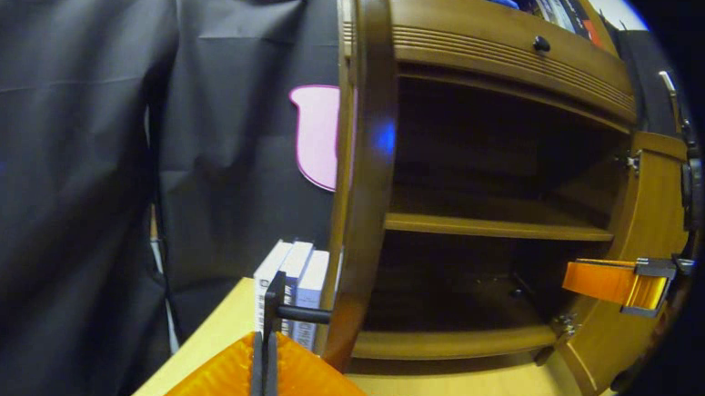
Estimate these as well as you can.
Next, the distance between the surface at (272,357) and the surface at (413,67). ~34.0 cm
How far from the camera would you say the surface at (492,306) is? About 57.2 cm.
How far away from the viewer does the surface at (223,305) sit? I'd say 69.4 cm.
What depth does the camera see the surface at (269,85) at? 63.8 cm or so.
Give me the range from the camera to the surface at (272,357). Somewhere near 9.4 cm.
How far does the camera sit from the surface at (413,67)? Around 30.9 cm.
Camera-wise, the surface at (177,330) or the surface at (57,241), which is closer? Closer: the surface at (57,241)
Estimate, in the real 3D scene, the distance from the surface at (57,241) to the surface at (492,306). Around 86.1 cm.
